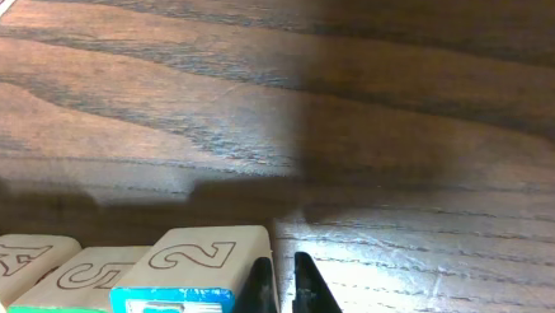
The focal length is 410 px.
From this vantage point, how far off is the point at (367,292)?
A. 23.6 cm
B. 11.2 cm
B.

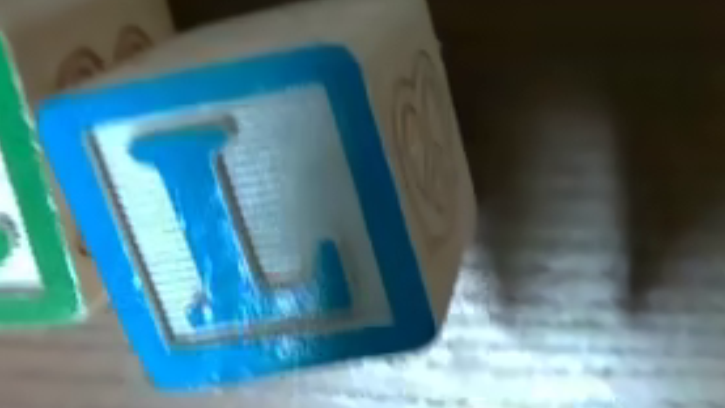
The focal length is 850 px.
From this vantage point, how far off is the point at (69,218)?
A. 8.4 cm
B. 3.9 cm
A.

